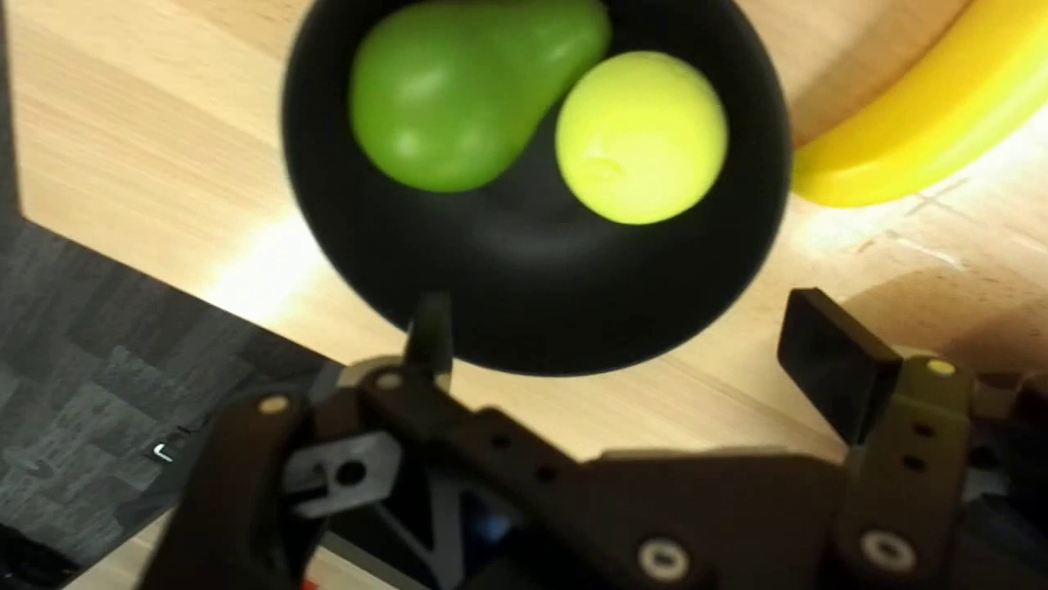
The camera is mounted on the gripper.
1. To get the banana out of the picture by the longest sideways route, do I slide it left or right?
Left.
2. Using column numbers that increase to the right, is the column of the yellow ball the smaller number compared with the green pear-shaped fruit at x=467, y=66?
No.
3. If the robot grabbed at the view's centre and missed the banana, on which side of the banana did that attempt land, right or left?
Left.
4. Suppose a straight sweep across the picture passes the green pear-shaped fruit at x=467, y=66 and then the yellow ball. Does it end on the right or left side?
Right.
